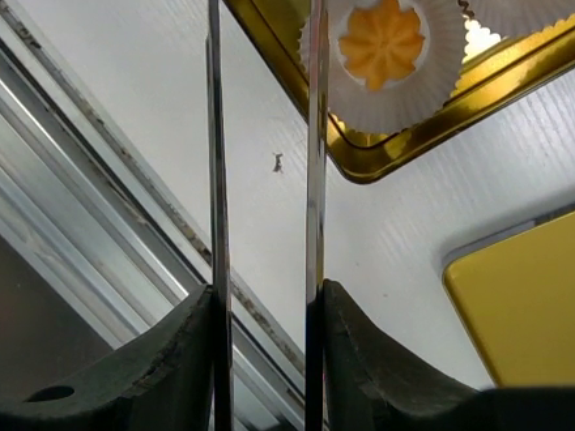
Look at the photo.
### Pick the nearer of the surface at (x=46, y=109) and the surface at (x=553, y=41).
Closer: the surface at (x=553, y=41)

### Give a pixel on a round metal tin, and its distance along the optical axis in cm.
No round metal tin in view, so I can't say.

### Say the depth of the surface at (x=574, y=332).
It's 33.7 cm away.

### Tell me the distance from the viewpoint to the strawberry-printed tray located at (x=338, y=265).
I can't see the strawberry-printed tray here.

### Estimate the camera's range to the white pleated paper cup located at (x=425, y=92).
Roughly 25.8 cm from the viewpoint.

